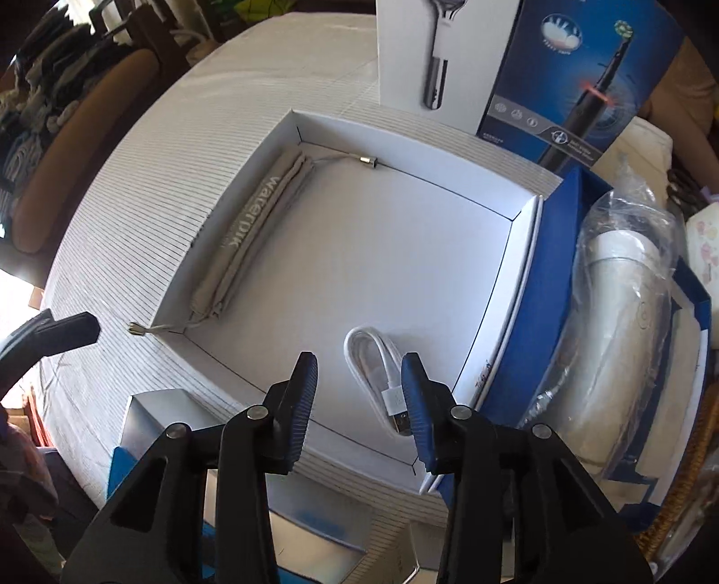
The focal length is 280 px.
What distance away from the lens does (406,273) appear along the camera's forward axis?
0.610 ft

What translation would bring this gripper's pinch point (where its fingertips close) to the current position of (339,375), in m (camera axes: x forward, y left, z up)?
(0.044, 0.013, -0.019)

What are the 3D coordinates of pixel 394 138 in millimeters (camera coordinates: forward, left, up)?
(174, -26, 107)

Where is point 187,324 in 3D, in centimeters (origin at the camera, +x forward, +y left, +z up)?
(17.0, 12.1, -2.5)

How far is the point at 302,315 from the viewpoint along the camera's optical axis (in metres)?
0.184

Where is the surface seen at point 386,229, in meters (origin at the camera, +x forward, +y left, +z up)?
(0.194, -0.021, 0.043)

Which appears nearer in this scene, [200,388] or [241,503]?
[241,503]

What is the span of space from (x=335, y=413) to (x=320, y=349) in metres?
0.044

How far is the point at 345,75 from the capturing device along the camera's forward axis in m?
0.250

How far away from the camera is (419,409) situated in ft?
0.267

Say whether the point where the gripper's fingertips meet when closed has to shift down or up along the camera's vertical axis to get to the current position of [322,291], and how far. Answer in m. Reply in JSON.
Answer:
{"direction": "up", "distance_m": 0.035}

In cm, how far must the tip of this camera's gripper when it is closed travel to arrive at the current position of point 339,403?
5.5

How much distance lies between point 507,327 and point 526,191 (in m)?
0.096

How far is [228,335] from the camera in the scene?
18.4 cm

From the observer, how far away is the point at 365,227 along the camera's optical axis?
196 mm

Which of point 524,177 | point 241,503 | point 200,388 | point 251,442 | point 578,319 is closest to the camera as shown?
point 241,503

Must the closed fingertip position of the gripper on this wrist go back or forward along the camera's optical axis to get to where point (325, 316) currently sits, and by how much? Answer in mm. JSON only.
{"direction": "forward", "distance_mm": 54}

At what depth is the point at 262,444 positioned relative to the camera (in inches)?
2.61

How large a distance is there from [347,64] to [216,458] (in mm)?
379

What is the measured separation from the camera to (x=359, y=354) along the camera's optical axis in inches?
6.91

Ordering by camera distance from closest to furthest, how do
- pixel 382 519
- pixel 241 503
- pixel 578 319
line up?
pixel 241 503 → pixel 578 319 → pixel 382 519

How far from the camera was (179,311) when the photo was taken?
166mm

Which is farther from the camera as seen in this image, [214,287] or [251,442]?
[214,287]

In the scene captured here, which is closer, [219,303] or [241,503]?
[241,503]

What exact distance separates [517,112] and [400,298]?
7.35 inches

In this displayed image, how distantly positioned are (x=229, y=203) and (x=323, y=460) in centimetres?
18.9

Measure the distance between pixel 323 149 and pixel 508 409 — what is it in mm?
227
